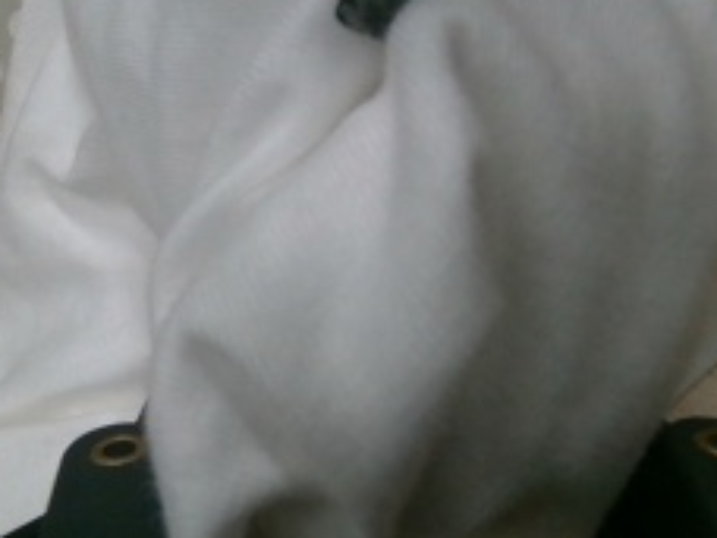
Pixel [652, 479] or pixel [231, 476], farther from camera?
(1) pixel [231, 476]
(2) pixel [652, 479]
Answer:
(2) pixel [652, 479]
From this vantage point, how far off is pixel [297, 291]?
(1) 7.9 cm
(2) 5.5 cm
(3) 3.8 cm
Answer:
(2) 5.5 cm
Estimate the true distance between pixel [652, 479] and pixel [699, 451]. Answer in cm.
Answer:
0.6 cm.
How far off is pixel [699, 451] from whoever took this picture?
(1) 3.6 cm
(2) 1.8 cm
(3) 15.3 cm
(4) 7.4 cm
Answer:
(4) 7.4 cm
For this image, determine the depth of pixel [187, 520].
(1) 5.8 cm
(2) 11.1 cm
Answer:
(1) 5.8 cm
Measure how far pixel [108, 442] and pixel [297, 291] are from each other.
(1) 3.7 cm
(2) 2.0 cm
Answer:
(1) 3.7 cm
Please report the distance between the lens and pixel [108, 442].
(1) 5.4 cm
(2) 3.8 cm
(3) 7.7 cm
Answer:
(3) 7.7 cm
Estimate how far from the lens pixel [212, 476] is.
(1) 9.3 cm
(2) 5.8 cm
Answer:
(2) 5.8 cm
